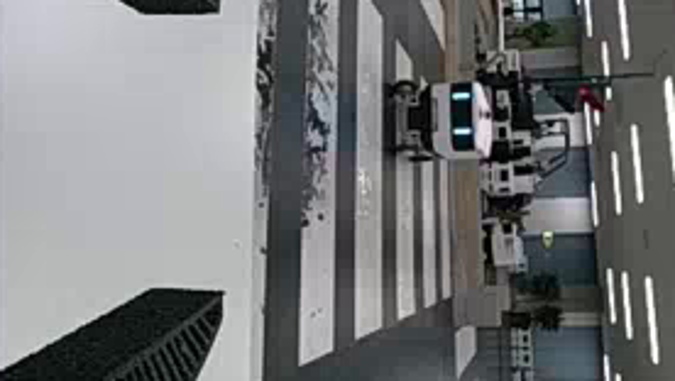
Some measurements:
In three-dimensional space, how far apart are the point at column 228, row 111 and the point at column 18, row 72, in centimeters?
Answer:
24.0
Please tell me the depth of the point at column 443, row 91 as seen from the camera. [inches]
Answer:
154.7
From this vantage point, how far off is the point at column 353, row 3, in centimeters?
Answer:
331.4
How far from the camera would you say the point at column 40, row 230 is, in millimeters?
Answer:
386
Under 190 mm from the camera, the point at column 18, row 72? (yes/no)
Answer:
No
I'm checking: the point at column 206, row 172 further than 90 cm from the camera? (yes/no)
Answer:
No
